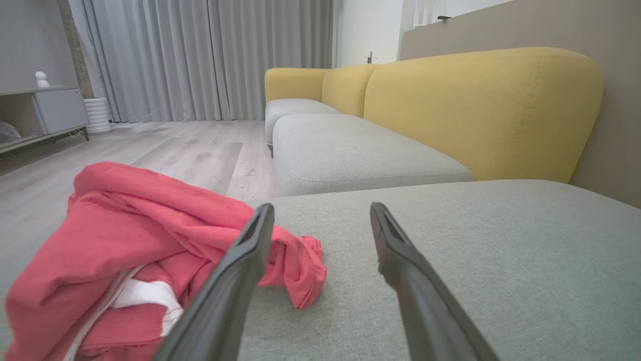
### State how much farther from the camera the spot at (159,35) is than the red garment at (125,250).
2.595 m

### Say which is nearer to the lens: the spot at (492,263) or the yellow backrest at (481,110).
The spot at (492,263)

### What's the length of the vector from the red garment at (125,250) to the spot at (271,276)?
0.110 m

